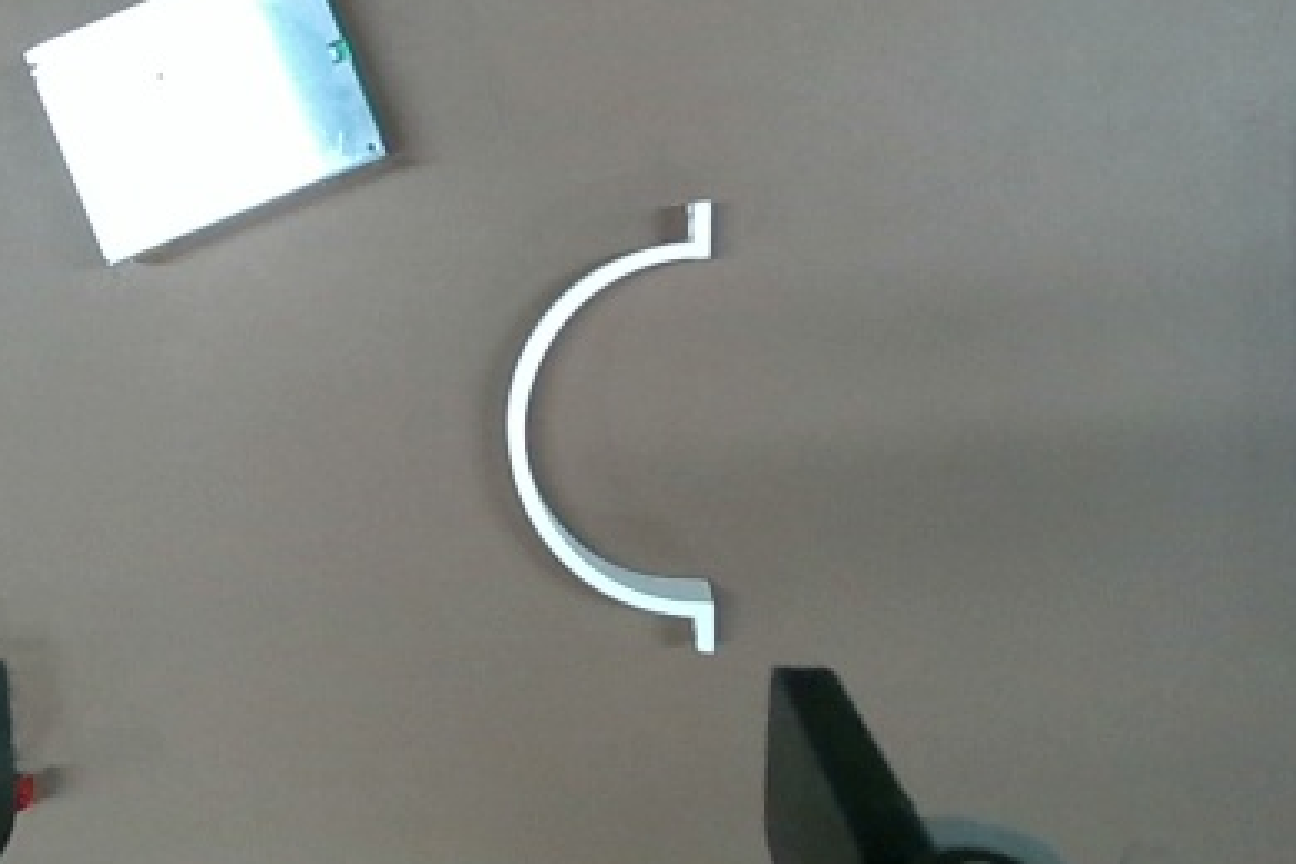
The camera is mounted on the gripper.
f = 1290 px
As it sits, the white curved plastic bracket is 1.0 in tall.
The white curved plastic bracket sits 22.6 in from the camera.
